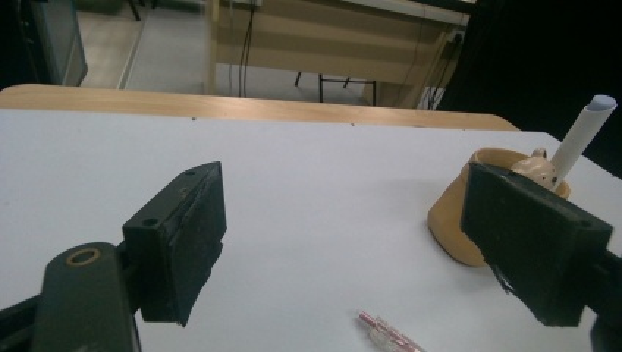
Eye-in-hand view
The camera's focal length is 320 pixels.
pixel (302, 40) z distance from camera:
148 cm
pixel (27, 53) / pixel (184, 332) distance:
127 cm
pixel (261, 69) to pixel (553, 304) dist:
256 cm
